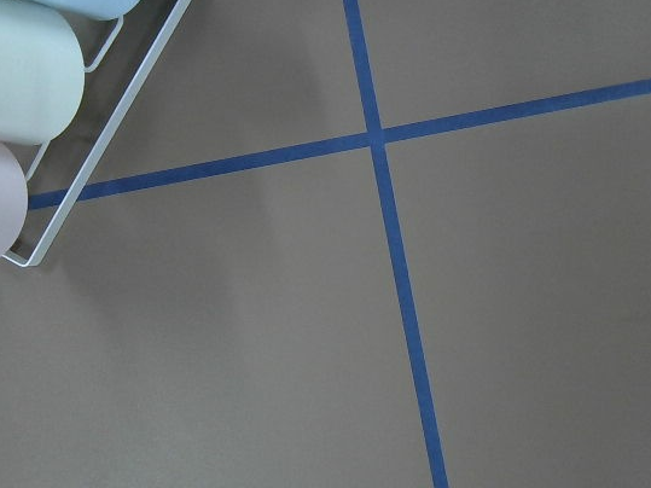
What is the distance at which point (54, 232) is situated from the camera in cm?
39.9

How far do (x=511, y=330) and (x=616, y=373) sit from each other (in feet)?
0.262

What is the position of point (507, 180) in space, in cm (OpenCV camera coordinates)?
(12.8, -4.4, 38.9)

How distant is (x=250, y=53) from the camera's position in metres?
0.394

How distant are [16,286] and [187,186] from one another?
14.1 centimetres

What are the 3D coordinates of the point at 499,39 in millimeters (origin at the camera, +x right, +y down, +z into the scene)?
(121, -143, 387)

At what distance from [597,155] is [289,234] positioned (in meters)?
0.223

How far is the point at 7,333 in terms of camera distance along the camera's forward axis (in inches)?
15.92

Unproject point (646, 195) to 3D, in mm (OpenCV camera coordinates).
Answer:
(225, -34, 385)

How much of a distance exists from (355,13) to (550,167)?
6.82 inches

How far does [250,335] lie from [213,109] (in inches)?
6.35

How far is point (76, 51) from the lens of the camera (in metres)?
0.301

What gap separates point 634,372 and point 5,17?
0.440 m

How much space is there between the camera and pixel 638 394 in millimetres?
389

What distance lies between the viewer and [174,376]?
401 millimetres

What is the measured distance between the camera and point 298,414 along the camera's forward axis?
39.8 cm

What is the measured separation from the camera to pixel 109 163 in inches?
15.71

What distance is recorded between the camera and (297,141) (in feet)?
1.293
